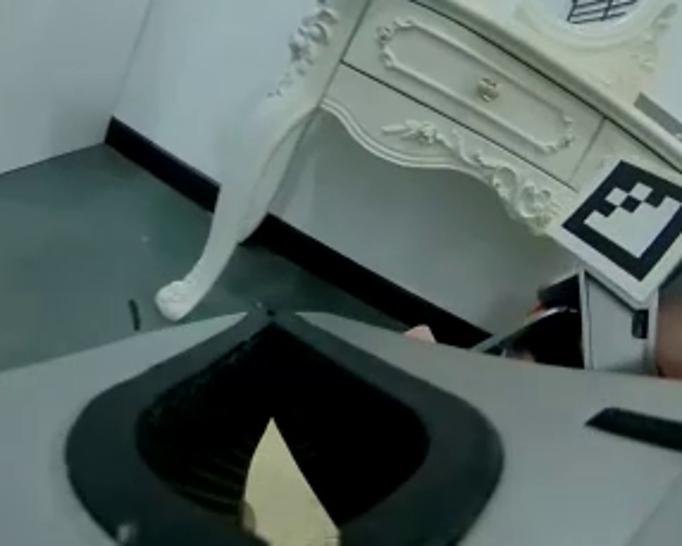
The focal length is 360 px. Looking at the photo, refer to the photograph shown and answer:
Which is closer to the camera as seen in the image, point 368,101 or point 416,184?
point 368,101

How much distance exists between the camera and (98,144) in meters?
0.972

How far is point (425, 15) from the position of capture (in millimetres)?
397

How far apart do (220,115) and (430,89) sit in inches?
27.70

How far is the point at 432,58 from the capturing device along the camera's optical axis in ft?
1.410

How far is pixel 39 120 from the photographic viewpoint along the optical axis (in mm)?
660

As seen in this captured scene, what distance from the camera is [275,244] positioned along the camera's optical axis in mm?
1109

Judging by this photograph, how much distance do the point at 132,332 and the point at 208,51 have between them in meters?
0.769

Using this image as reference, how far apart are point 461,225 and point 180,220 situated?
2.664 ft

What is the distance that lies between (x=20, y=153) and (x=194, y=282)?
23.87 inches

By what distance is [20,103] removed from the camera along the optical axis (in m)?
0.567

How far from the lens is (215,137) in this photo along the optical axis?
3.169ft

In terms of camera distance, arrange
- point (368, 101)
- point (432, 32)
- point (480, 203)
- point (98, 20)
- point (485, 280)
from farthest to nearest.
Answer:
1. point (485, 280)
2. point (480, 203)
3. point (98, 20)
4. point (368, 101)
5. point (432, 32)

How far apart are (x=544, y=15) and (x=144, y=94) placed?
117.6cm

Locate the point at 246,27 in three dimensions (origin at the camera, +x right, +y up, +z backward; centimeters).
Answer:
(-24.1, 65.0, -77.9)

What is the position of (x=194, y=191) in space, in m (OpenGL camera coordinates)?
(-0.459, 0.236, -1.050)

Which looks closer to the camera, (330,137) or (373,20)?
(373,20)

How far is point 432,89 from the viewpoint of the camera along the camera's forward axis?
17.92 inches

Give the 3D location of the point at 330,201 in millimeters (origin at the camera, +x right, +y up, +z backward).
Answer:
(-28, 204, -1040)

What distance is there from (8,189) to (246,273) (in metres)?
0.663

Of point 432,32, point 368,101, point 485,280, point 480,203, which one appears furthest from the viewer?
point 485,280

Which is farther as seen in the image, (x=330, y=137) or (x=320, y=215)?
(x=320, y=215)

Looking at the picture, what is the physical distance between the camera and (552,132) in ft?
1.612
